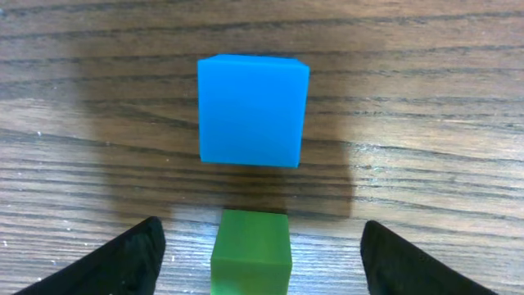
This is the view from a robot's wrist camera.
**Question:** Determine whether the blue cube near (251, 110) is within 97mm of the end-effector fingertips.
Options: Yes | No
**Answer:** Yes

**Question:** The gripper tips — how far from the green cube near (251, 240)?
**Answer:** 9mm

